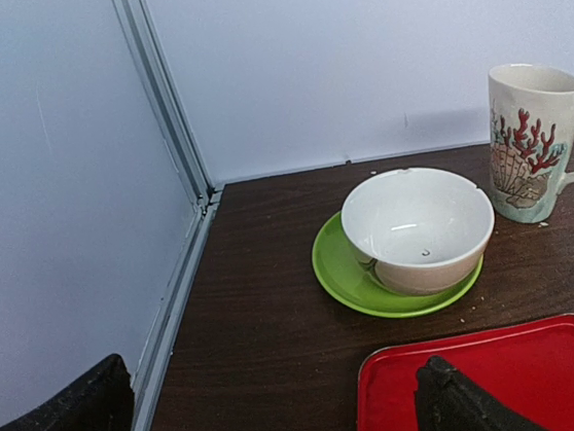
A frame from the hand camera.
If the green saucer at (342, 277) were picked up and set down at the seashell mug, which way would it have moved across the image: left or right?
right
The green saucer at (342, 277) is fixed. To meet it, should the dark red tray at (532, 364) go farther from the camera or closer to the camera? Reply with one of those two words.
farther
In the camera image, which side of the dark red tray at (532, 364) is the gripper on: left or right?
left
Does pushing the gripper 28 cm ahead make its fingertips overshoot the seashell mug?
yep
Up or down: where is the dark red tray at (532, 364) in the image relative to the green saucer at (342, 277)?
down
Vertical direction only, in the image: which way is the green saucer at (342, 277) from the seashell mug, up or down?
down
